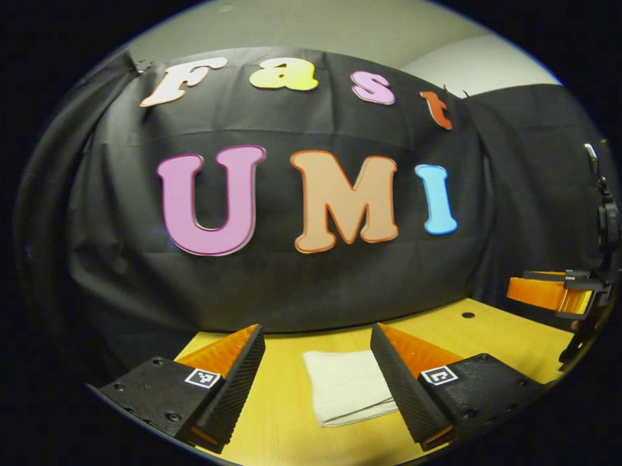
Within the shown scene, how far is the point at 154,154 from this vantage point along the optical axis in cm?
37.9

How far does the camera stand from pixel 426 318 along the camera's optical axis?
0.517 m

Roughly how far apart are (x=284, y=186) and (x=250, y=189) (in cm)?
7.7

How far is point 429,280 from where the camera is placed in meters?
0.524

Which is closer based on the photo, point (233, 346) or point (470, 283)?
point (233, 346)

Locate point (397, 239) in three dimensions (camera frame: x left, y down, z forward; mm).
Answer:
(-222, 19, 500)

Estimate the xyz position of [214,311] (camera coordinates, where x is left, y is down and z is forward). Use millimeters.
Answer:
(248, 227, 456)

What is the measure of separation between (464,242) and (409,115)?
51.6 cm

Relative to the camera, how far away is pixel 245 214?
1.440 feet

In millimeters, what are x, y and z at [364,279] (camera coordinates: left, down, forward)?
(-131, 131, 486)

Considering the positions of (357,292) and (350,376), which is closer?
(350,376)

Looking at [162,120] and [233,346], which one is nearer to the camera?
[233,346]

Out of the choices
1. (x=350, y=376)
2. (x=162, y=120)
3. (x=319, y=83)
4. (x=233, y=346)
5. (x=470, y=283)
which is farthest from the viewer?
(x=470, y=283)

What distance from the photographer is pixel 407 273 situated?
50.0cm

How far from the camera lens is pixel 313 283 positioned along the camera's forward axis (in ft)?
1.571

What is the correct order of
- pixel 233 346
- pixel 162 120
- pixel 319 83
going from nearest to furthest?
pixel 233 346 < pixel 162 120 < pixel 319 83

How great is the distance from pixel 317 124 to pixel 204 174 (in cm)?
31.4

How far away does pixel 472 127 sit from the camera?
24.03 inches

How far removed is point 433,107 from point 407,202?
0.501m

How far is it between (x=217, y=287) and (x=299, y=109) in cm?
55.7

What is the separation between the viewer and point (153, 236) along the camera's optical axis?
0.399 metres

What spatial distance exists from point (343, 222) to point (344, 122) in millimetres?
315

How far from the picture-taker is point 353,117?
0.490m
